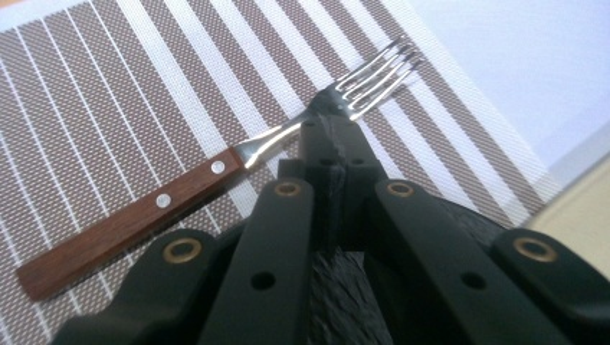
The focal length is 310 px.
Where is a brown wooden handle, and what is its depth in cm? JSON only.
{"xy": [89, 247], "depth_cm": 12.3}
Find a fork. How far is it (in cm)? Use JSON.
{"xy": [357, 92], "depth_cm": 16.7}
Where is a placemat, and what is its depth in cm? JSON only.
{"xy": [143, 82], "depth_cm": 15.5}
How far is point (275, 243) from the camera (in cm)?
6.2
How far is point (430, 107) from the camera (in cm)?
17.1
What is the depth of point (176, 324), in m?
0.049
